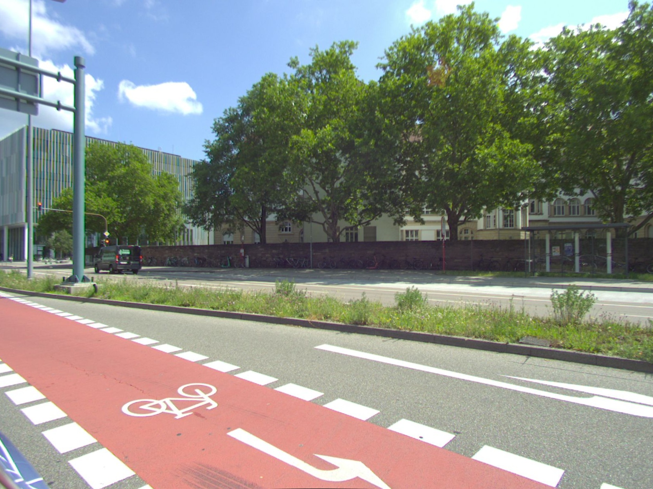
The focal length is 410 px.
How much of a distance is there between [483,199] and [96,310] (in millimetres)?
21418

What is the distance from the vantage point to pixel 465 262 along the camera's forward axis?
98.5ft

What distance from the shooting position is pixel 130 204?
50.8 meters

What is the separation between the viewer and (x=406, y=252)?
104ft

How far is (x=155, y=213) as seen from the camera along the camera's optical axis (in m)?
54.2

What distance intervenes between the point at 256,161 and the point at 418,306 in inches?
1042

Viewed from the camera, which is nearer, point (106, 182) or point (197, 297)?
point (197, 297)

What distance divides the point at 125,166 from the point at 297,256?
3194cm

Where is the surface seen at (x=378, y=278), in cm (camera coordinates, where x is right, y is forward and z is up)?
(299, 2368, -192)

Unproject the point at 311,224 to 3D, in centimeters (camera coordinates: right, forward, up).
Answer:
(-170, 4493, 210)

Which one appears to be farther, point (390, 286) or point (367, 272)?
point (367, 272)

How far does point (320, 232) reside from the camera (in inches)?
1765

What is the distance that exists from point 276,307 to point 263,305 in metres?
1.01

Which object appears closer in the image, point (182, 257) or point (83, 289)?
point (83, 289)

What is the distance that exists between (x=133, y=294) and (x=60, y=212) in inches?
1515

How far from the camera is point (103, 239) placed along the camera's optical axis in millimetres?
55314

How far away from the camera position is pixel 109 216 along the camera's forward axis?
47428 mm

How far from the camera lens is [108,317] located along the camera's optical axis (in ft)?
28.9

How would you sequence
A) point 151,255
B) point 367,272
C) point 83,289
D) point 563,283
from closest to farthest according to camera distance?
point 83,289 < point 563,283 < point 367,272 < point 151,255

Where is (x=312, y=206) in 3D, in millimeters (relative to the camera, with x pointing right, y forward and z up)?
(-1374, 39480, 3547)

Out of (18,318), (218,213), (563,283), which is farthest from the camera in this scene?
(218,213)

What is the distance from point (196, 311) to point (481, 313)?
5868 millimetres

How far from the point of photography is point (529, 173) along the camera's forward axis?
2199cm
